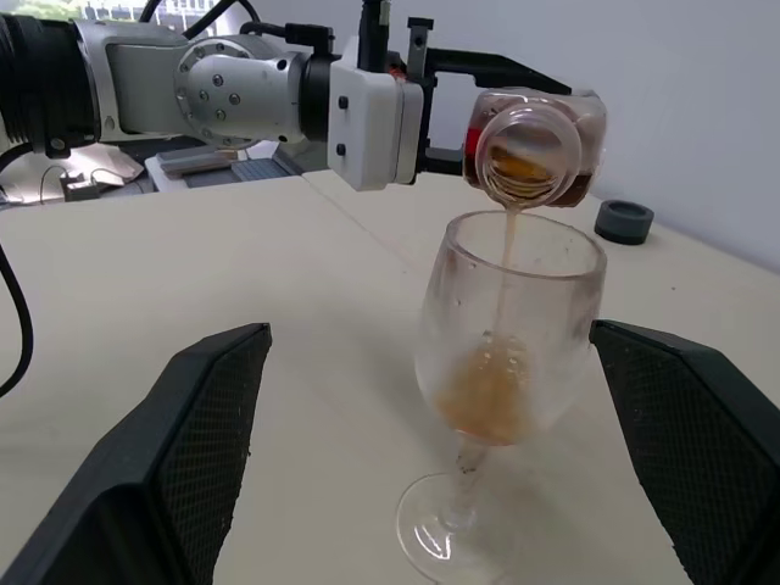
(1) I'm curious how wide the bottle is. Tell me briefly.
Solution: Edge to edge, the bottle spans 0.051 m.
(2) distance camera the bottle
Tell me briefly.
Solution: The range from the camera to the bottle is 0.175 m.
